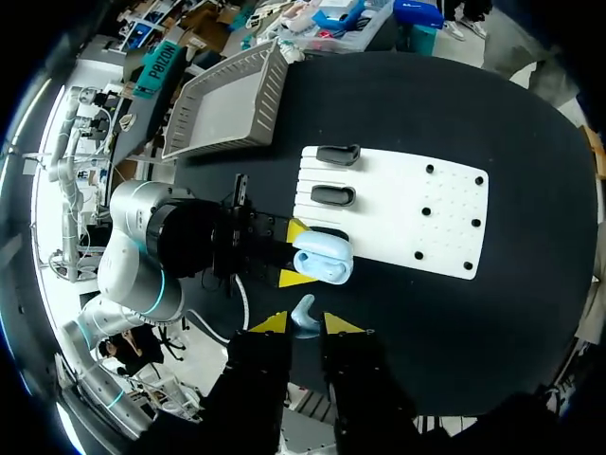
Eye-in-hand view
Q: How much distance separates the camera from point x=466, y=260 in millimeters? No need to be exact. Digits only.
A: 216
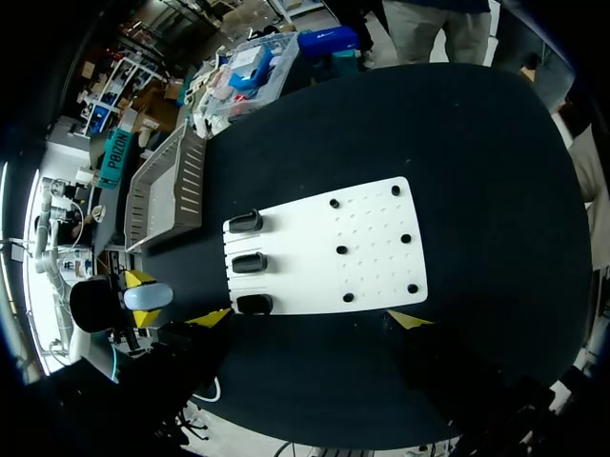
Q: How much distance separates the camera from point x=443, y=123 in millimeters? No need to be exact. Digits only.
A: 214
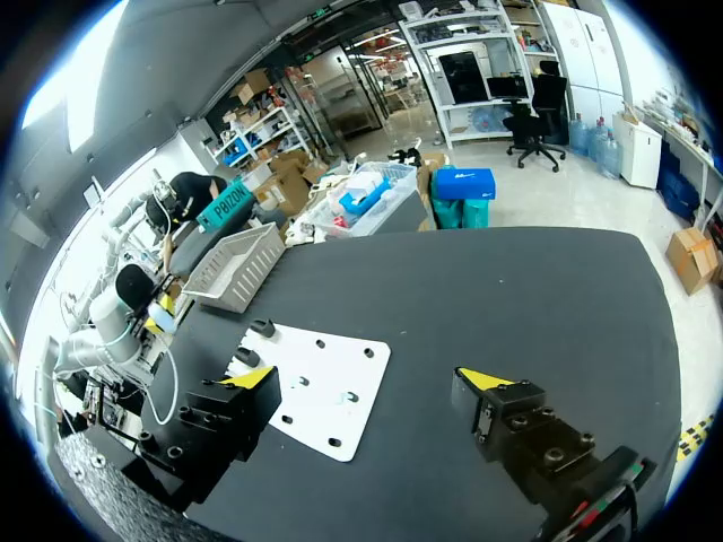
Q: How much distance separates the camera from point x=226, y=163 in millimeters? No need to be exact. Digits only.
A: 3703
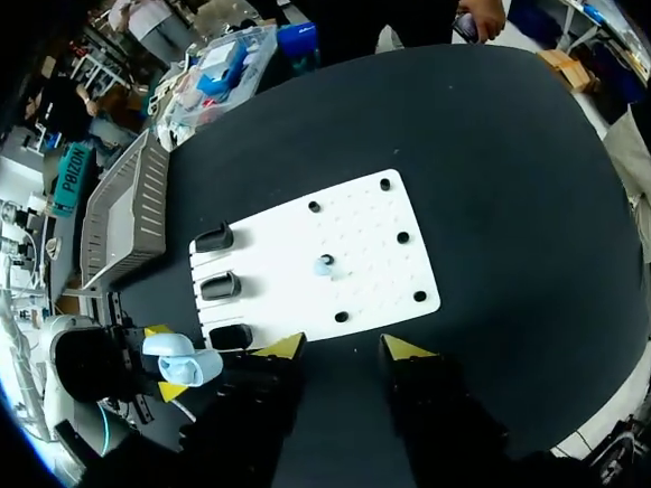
Q: How much distance separates the camera from point x=276, y=121 in millimeters? No need to be exact. Digits only.
A: 317
